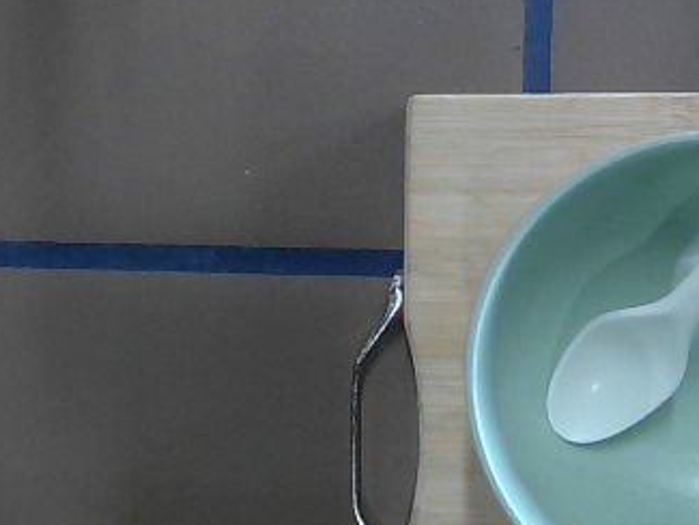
depth to the spot at pixel x=343, y=483:
364 millimeters
3D distance between the spot at pixel x=450, y=519 and the spot at pixel x=252, y=250:
119 millimeters
the spot at pixel x=444, y=285 depth:
344 millimeters
3D distance between the spot at pixel x=188, y=444 and the spot at pixel x=179, y=9:
160 millimeters
the spot at pixel x=252, y=250 camera distance:
368 millimeters
